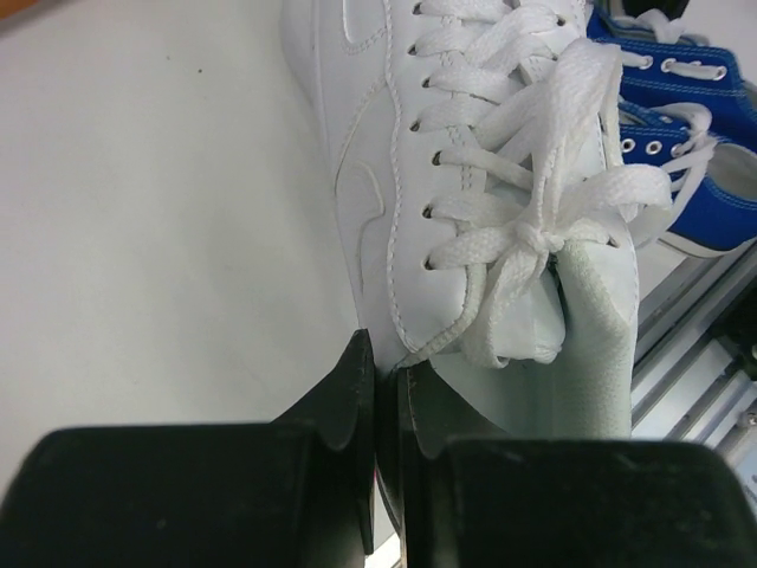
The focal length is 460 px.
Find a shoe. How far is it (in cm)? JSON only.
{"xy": [713, 170], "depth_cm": 33.5}
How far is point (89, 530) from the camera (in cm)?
3.0
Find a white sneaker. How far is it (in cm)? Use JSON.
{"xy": [471, 141], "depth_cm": 12.0}
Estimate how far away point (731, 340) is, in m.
0.35
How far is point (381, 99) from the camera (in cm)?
14.1
